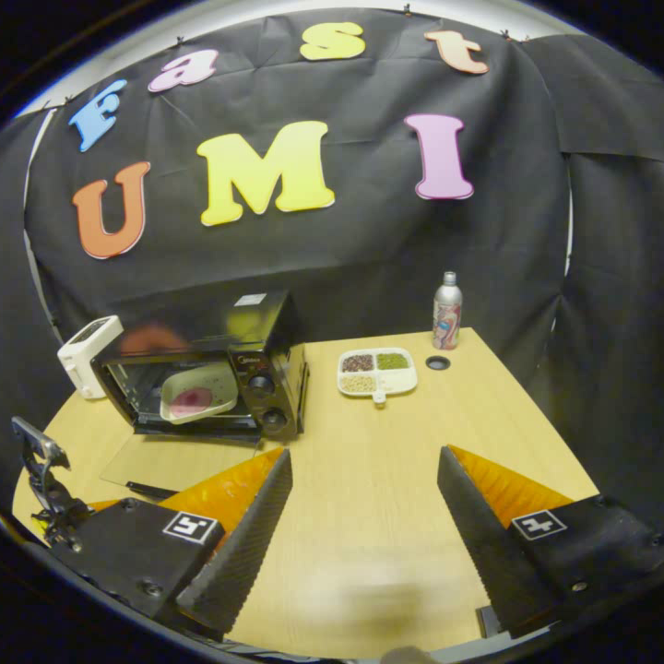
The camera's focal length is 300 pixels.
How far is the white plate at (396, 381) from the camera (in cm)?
60.4
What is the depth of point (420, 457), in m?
0.396
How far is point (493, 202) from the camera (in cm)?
64.7
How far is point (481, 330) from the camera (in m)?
0.831
